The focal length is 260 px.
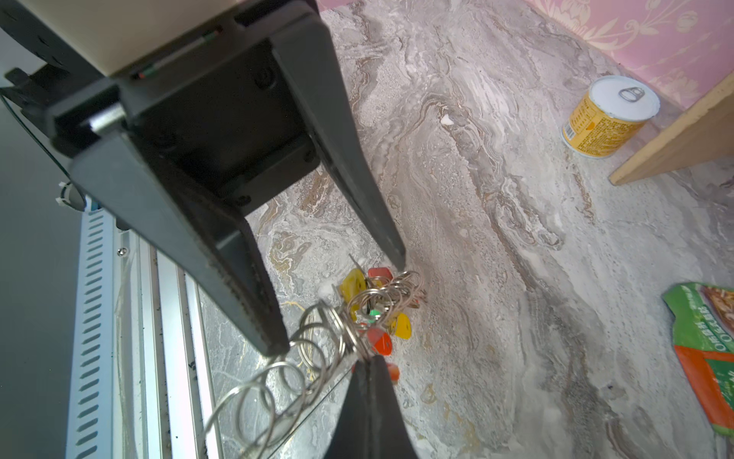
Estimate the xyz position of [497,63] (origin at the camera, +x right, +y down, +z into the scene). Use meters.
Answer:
(0.221, -0.259, 0.447)

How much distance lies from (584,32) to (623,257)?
17.28 inches

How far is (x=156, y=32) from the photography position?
81mm

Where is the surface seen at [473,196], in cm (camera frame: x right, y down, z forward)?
(13.5, -3.2, 33.4)

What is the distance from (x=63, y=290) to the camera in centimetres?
30.2

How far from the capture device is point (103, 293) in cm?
29.7

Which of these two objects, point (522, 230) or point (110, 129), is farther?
point (522, 230)

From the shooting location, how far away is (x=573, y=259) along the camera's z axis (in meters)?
0.291

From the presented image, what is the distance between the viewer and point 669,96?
0.410 metres

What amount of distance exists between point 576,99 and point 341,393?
1.660 ft

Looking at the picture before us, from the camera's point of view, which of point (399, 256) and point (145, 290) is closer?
point (399, 256)

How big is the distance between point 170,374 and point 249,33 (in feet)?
1.022

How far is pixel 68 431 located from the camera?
0.791ft

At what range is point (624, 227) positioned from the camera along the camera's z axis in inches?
12.01

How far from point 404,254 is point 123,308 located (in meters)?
0.358

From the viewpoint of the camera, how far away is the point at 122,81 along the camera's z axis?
0.272 feet

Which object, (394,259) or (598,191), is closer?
(394,259)
